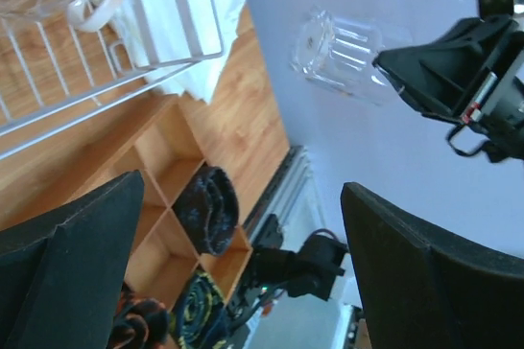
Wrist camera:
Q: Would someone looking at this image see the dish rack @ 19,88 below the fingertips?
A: No.
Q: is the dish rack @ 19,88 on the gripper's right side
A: No.
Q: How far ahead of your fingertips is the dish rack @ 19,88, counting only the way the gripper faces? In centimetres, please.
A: 14.7 centimetres ahead.
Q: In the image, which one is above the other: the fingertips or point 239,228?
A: In the image, the fingertips are above point 239,228.
